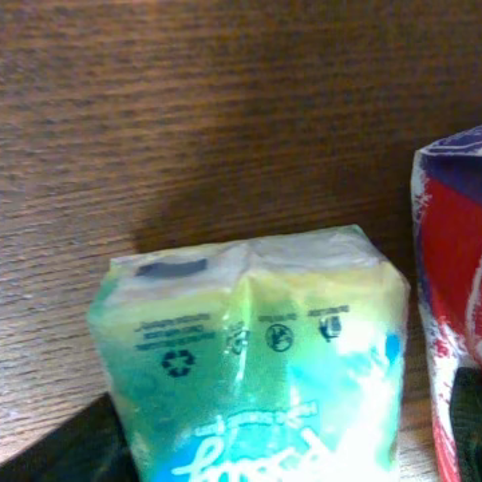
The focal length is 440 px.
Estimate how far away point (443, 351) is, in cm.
9.3
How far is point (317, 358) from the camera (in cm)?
6.8
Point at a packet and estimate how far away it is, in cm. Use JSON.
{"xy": [248, 328], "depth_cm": 6.4}
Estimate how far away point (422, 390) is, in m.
0.122
